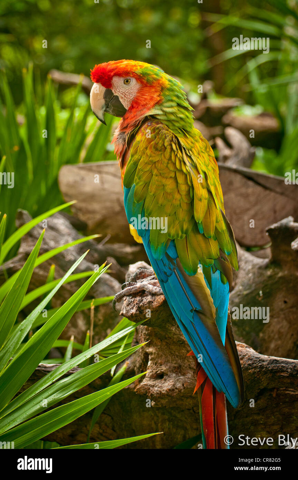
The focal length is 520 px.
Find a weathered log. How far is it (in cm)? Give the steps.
Position in the image: (176, 390)
Endpoints: (29, 384), (297, 392)
Apparent size = √((297 − 29)² + (392 − 384)²) = 268 px
Actual size ≈ 41.0 cm
Depth = focal length × actual size / apparent size = 520 × 41.0 / 268 = 79.6 cm
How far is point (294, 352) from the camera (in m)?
0.957
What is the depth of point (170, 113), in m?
0.850
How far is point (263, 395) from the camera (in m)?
0.757
